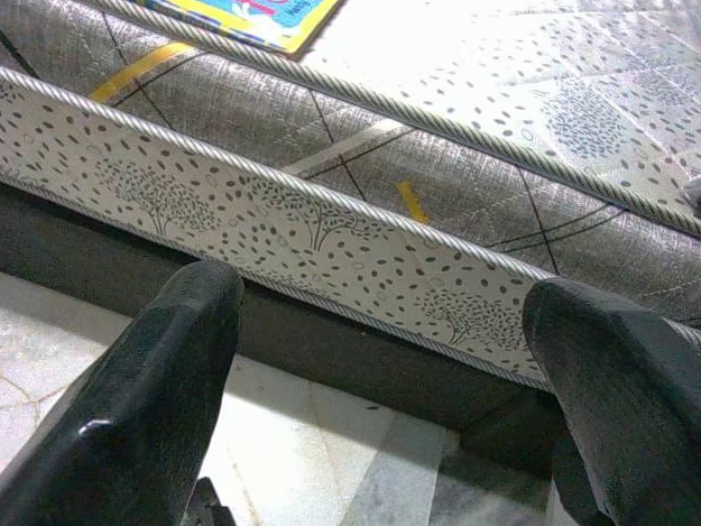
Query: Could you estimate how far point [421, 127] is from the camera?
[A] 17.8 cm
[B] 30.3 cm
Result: [B]
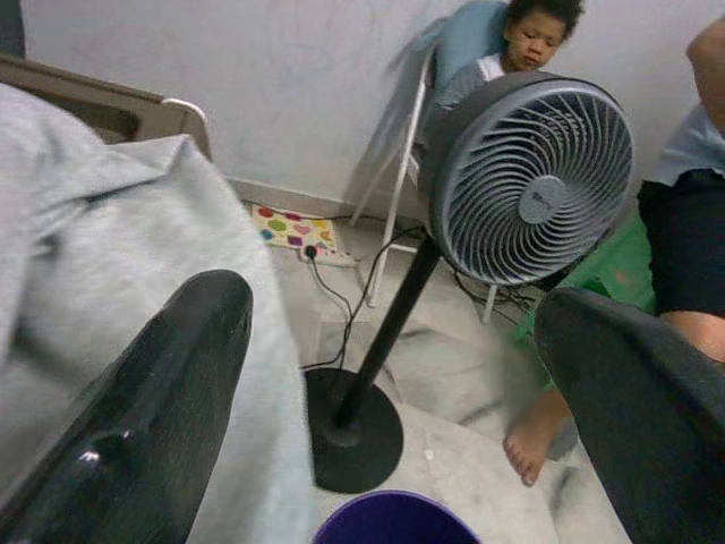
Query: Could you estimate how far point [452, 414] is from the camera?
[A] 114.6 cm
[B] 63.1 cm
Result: [A]
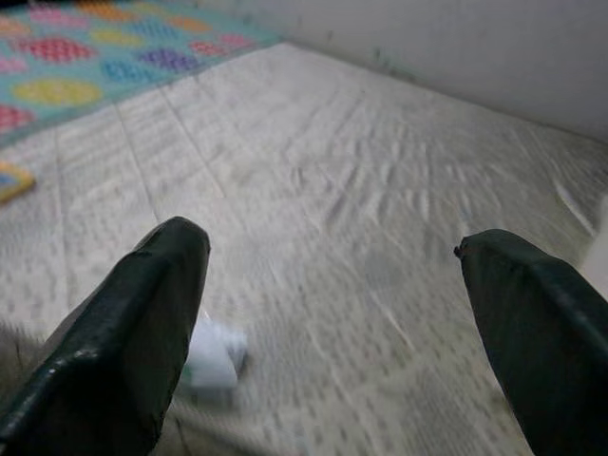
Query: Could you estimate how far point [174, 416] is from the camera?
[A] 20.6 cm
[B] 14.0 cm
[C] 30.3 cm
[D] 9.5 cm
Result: [C]
